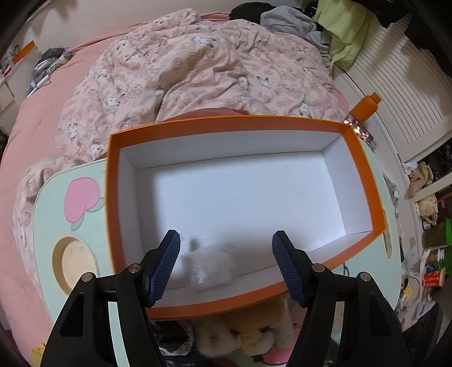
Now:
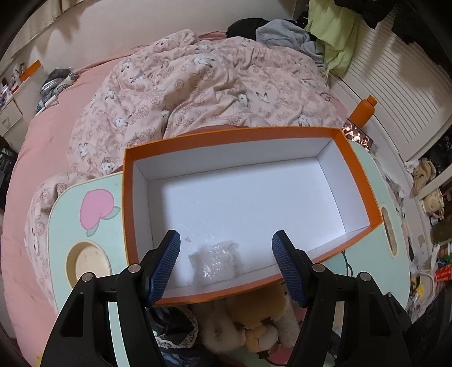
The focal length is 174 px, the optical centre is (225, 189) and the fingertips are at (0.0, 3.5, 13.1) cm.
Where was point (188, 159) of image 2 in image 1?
[183, 145]
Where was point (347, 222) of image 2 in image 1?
[349, 224]
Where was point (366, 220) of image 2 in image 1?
[369, 224]
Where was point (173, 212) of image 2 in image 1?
[164, 205]
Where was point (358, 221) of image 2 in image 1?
[360, 225]
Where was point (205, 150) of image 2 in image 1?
[203, 136]
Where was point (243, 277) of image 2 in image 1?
[240, 281]
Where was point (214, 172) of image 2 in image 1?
[210, 161]
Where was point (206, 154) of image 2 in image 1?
[203, 141]
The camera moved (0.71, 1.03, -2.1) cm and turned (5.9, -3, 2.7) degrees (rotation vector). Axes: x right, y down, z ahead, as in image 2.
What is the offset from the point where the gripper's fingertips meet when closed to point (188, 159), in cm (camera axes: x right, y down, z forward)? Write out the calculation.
In image 1: (183, 145)
Lens distortion: small
Without the rotation = (183, 145) rotated by (-5.9, 3, -2.7) degrees = (192, 166)
Disparity in y = 166 - 159 = 7 px, too small to triangulate
Estimated depth ~ 17.2 cm
Right of the camera = (x - centre x) * depth / focal length = (188 - 225) * 17.2 / 174 = -3.7 cm
Down from the camera = (y - centre y) * depth / focal length = (159 - 189) * 17.2 / 174 = -3.0 cm
Offset = (right, down, depth) - fingertips = (-3.7, -3.0, 17.2) - (0.0, 3.5, 13.1) = (-3.7, -6.5, 4.1) cm
Between the fingers? no
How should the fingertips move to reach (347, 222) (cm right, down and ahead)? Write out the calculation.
In image 1: (349, 224)
Lens distortion: large, but it mostly cancels out here
Without the rotation = (349, 224) rotated by (-5.9, 3, -2.7) degrees = (369, 238)
Disparity in x = 369 - 347 = 22 px
Pixels from centre = 369 - 225 = 144 px
Depth = (focal length * move right - pixels from centre * move ahead) / disparity = (174 * 0.71 - 144 * (-2.1)) / 22 = (123.54 - (-302.4)) / 22 = 425.94 / 22 = 19.4 cm
Right of the camera ~ 17.0 cm
Down from the camera ~ 4.5 cm
Offset = (right, down, depth) - fingertips = (17.0, 4.5, 19.4) - (0.0, 3.5, 13.1) = (17.0, 1.0, 6.3) cm
Between the fingers? no
